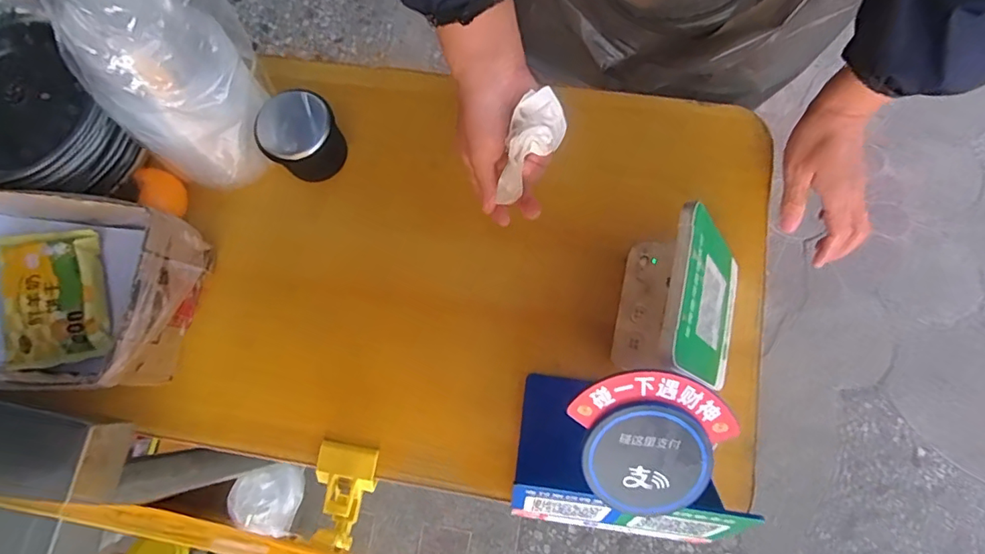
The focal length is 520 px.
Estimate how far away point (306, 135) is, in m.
0.471
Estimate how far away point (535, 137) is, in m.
0.385
